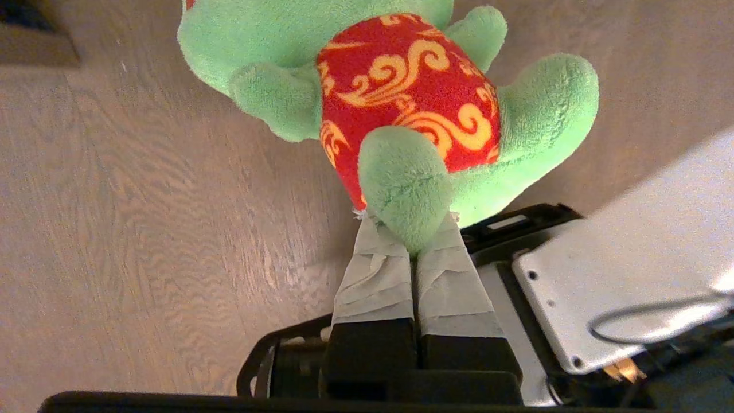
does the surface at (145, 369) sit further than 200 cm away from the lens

No.

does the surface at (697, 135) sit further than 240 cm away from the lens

No.

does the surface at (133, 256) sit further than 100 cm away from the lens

No.

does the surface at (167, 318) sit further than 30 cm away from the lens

Yes.

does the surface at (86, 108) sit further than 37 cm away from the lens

Yes.

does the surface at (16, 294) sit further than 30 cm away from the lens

Yes.

